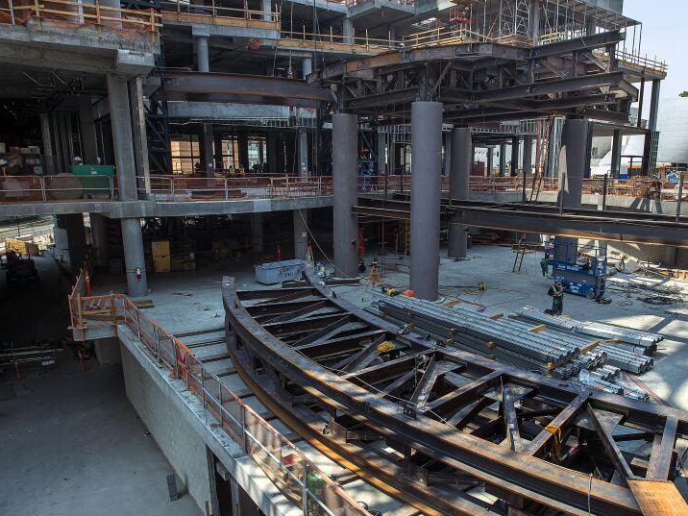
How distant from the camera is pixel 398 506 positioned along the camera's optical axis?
7405 mm

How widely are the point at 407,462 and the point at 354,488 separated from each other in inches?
41.8

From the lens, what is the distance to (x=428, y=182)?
18.6 m

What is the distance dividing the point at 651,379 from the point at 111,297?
15792 mm

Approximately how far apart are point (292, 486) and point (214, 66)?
4085 cm

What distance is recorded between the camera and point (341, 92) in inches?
919

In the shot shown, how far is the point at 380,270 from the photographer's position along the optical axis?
2562 cm

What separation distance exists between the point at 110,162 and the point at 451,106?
81.4 ft

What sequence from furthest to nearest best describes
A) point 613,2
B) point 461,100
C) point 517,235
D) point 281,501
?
point 613,2
point 517,235
point 461,100
point 281,501

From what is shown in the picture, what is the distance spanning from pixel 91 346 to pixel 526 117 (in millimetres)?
23297

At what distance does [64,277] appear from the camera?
120 ft

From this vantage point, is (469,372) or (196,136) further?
(196,136)

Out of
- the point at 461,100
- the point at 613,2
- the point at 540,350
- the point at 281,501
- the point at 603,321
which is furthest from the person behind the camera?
the point at 613,2

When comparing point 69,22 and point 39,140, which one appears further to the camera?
point 39,140

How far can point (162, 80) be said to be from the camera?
23.7 meters

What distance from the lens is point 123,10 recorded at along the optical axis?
1885cm

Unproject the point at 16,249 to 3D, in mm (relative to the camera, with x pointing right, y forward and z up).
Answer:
(-27075, 48511, 538)

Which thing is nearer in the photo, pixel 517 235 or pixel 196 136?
pixel 517 235

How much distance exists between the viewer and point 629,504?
5.19 meters

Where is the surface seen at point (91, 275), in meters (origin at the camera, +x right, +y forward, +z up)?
(-11.72, 26.76, -0.91)

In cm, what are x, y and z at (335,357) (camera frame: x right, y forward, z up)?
(-12, 1166, -223)

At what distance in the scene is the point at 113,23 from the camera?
19.2 m

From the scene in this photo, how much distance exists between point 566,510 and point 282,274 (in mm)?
17391
